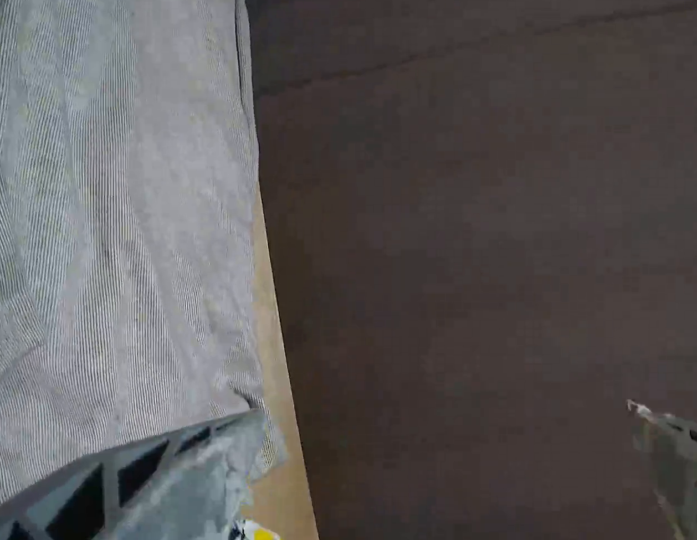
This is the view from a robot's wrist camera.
Operator: How far would I have to move to get from the surface at x=651, y=221 to the surface at x=157, y=351 in a straight line in m? Roughly is fine. Format: JSON
Robot: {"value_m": 0.79}
Operator: From the camera, how far is the surface at x=651, y=221 in m? Roughly is fine. Format: JSON
Robot: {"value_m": 0.80}
Operator: From the camera, how far is the surface at x=52, y=58 in m? Roughly is fine. Format: JSON
Robot: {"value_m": 0.25}
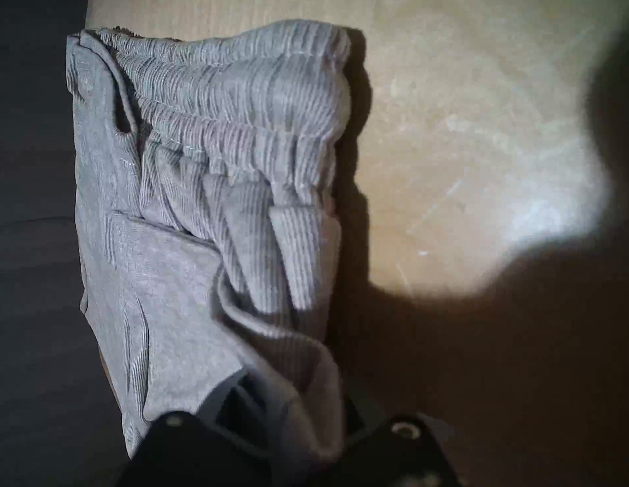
Operator: How far would I have to move to get from the surface at x=521, y=204 to the gathered elastic waistband at pixel x=239, y=128 in a straight line in m? Roughly is fine. Format: JSON
Robot: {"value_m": 0.09}
Operator: From the camera, how far is the gathered elastic waistband at pixel x=239, y=128 in m? Roughly is fine. Format: JSON
Robot: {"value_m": 0.11}
Operator: From the camera, how far is the surface at x=67, y=322 in m? Roughly is fine. Format: JSON
Robot: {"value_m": 1.01}
